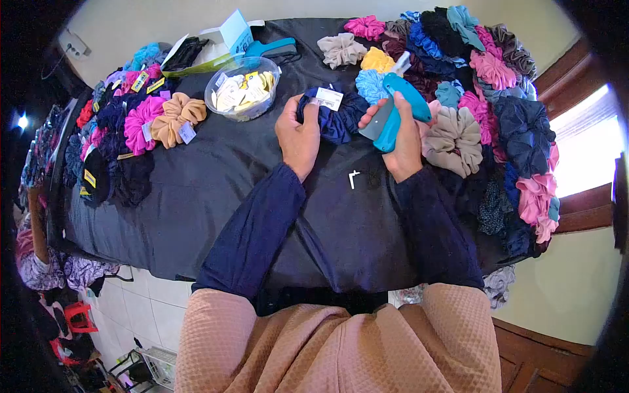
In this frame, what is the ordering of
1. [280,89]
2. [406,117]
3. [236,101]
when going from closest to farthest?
[406,117]
[236,101]
[280,89]

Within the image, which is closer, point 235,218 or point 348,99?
point 235,218

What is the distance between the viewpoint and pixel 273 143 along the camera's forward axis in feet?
1.105

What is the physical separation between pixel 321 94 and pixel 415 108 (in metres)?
0.149

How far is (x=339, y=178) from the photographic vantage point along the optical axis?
0.334m

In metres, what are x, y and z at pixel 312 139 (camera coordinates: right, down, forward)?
(-0.011, -0.090, 0.276)

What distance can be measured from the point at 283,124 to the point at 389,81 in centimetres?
18.4

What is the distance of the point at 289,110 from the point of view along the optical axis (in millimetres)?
277

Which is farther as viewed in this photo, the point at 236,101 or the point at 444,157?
the point at 236,101

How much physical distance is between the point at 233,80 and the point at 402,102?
1.044ft

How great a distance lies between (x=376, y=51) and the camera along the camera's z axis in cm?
34.0

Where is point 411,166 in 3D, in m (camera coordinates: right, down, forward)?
(0.139, -0.055, 0.280)

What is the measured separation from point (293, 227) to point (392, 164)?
0.186 m

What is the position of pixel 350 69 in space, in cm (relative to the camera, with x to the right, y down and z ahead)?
(7.1, -31.0, 39.2)

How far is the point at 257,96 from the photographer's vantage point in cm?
31.5

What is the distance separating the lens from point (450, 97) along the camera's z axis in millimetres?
298

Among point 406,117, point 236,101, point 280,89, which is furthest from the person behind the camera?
point 280,89

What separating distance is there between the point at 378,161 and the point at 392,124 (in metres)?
0.074

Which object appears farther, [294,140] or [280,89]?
[280,89]

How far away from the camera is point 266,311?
32.3cm

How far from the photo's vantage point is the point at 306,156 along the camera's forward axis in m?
0.278

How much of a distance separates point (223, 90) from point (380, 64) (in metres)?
0.328

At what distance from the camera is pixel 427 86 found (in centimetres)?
35.0
